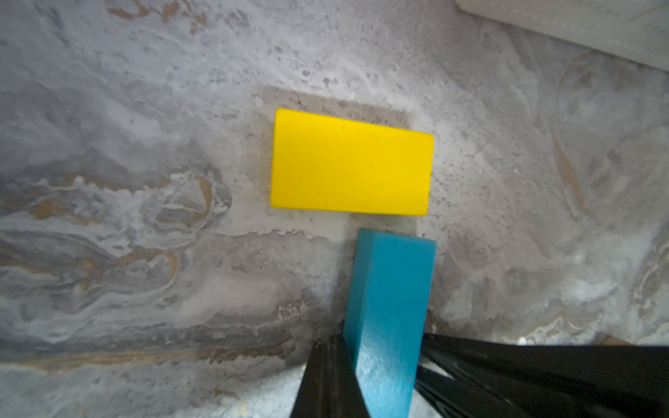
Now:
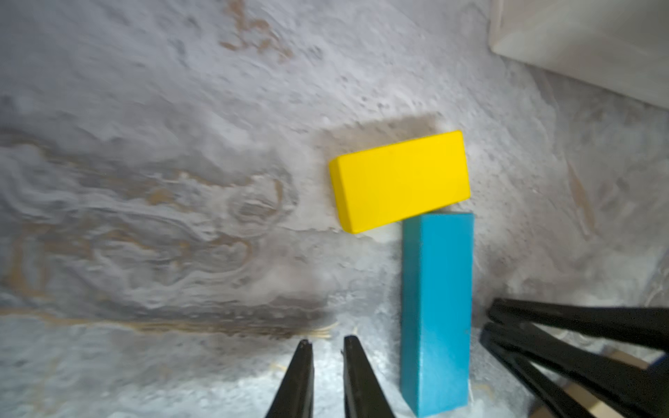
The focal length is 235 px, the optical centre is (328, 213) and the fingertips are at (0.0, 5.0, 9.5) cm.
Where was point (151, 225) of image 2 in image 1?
[43, 244]
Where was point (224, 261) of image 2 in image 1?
[143, 279]
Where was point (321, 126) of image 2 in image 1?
[253, 109]
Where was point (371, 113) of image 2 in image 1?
[315, 90]
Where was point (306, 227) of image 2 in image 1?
[243, 232]
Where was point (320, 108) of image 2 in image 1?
[250, 87]
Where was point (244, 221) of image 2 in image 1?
[164, 229]
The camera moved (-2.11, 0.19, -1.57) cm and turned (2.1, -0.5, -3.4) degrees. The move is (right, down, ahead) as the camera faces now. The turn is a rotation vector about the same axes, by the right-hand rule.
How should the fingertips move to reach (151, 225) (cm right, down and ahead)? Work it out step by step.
Same point in image 1: (43, 244)
Lens distortion: small
Without the rotation = (43, 244) rotated by (-2.1, 0.5, 3.4) degrees = (45, 236)
Parallax in x = 45 - 151 = -106 px
Pixels from centre = 45 - 328 = -283 px
Depth = (focal length · move right - pixels from centre · move ahead) / parallax = (235 · (-2.11) - (-283) · (-1.57)) / (-106) = (-495.85 - 444.31) / (-106) = -940.16 / (-106) = 8.9 cm
Right of the camera = (x - centre x) · depth / focal length = (151 - 328) · 8.9 / 235 = -6.7 cm
Down from the camera = (y - centre y) · depth / focal length = (225 - 213) · 8.9 / 235 = 0.5 cm
Offset = (right, down, depth) - fingertips = (-6.7, 0.5, 8.9) - (0.0, 5.0, 9.5) = (-6.7, -4.5, -0.6) cm
Between the fingers? no
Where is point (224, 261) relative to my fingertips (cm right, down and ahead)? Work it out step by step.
Same point in image 1: (143, 279)
Lens distortion: small
Without the rotation = (143, 279) rotated by (-2.1, 0.5, 3.4) degrees = (141, 277)
Parallax in x = 141 - 224 = -83 px
Pixels from centre = 141 - 328 = -187 px
Depth = (focal length · move right - pixels from centre · move ahead) / parallax = (235 · (-2.11) - (-187) · (-1.57)) / (-83) = (-495.85 - 293.59) / (-83) = -789.44 / (-83) = 9.5 cm
Right of the camera = (x - centre x) · depth / focal length = (224 - 328) · 9.5 / 235 = -4.2 cm
Down from the camera = (y - centre y) · depth / focal length = (261 - 213) · 9.5 / 235 = 1.9 cm
Offset = (right, down, depth) - fingertips = (-4.2, 1.9, 9.5) - (0.0, 5.0, 9.5) = (-4.2, -3.1, 0.0) cm
Between the fingers? no
